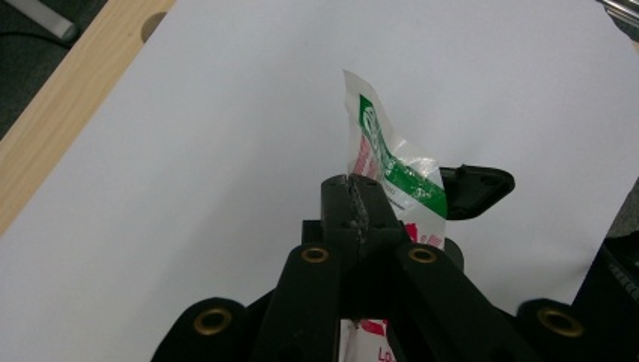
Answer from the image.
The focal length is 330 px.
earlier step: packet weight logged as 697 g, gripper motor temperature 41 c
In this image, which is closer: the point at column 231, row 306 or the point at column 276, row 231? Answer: The point at column 231, row 306 is closer.
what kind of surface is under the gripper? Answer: a white tabletop with a wooden edge
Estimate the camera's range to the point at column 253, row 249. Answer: About 32.7cm from the camera.
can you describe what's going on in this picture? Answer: a black robot gripper is over a white table, with a crinkly plastic packet with green and red print at its jaws.
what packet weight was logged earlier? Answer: 697 g
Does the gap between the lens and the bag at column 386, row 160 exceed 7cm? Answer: yep
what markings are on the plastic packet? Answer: it has a green band and some red or pink print on a white background.
